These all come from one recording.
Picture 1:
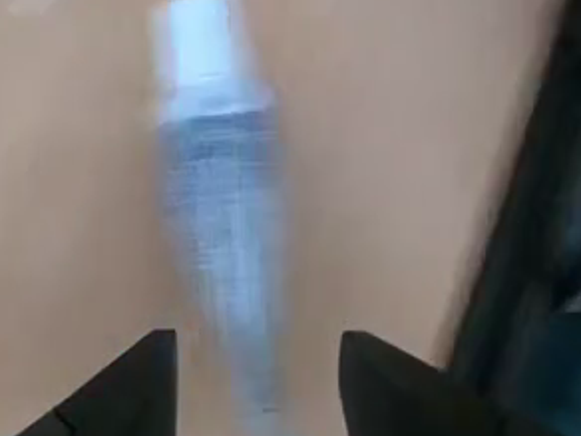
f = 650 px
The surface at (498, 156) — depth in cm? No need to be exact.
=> 16 centimeters
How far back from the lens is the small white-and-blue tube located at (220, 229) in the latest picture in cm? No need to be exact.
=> 13 centimeters
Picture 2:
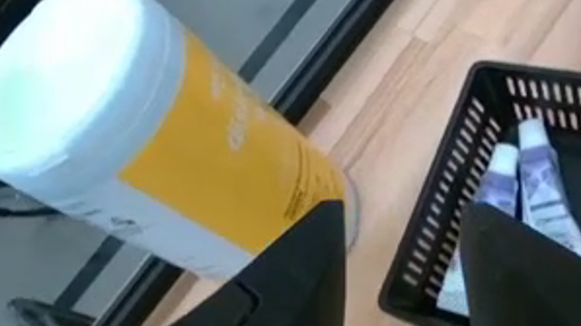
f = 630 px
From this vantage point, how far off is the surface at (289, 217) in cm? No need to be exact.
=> 36 centimeters
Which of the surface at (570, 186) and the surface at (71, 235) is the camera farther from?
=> the surface at (71, 235)
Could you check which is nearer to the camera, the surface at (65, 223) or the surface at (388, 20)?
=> the surface at (388, 20)
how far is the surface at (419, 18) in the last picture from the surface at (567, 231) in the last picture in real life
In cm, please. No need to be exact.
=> 21 centimeters
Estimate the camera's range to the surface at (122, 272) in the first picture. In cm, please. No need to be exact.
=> 14 centimeters
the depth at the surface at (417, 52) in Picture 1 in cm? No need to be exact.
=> 15 centimeters
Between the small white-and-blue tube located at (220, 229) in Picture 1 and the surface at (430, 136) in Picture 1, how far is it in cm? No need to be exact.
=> 5 centimeters
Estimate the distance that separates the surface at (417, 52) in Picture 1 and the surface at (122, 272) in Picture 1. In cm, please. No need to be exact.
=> 8 centimeters
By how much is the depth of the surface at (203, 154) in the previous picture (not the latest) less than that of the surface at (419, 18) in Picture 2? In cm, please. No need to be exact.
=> 34 centimeters
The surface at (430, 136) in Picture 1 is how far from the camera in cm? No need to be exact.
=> 15 centimeters
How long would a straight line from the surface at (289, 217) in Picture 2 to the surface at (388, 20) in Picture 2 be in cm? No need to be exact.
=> 20 centimeters
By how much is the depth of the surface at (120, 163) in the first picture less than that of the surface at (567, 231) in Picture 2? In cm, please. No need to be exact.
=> 19 centimeters
